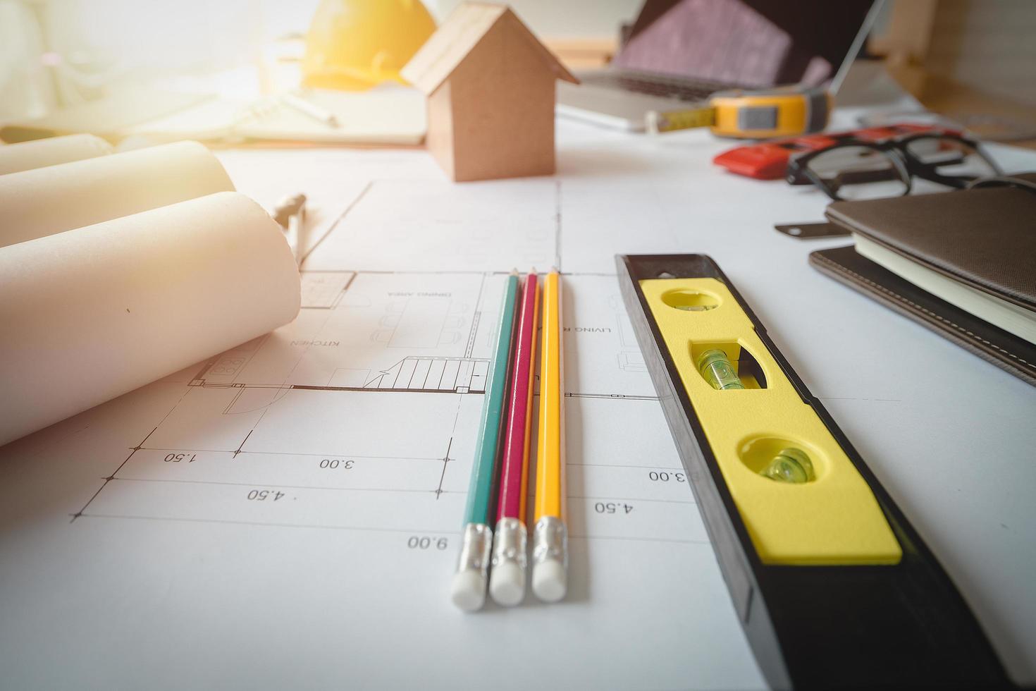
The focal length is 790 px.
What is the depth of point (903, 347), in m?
0.324
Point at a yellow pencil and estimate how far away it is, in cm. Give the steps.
Pixel: (551, 459)
Endpoints: (548, 598), (555, 269)
Apparent size = √((555 - 548)² + (598 - 269)²) = 329 px
True size ≈ 10.2 cm
Distance = focal length × true size / apparent size = 790 × 10.2 / 329 = 24.5 cm
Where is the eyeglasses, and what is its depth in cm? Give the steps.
Pixel: (891, 166)
Endpoints: (787, 174), (989, 158)
Apparent size = √((989 - 787)² + (174 - 158)²) = 203 px
True size ≈ 13.3 cm
Distance = focal length × true size / apparent size = 790 × 13.3 / 203 = 51.8 cm
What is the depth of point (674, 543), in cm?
23.6
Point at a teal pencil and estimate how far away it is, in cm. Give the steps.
Pixel: (484, 467)
Endpoints: (469, 610), (515, 271)
Apparent size = √((515 - 469)² + (610 - 271)²) = 342 px
True size ≈ 10.3 cm
Distance = focal length × true size / apparent size = 790 × 10.3 / 342 = 23.8 cm
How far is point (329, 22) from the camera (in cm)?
83.5
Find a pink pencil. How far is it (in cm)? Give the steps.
Pixel: (517, 459)
Endpoints: (504, 602), (533, 269)
Apparent size = √((533 - 504)² + (602 - 269)²) = 334 px
True size ≈ 10.3 cm
Distance = focal length × true size / apparent size = 790 × 10.3 / 334 = 24.4 cm
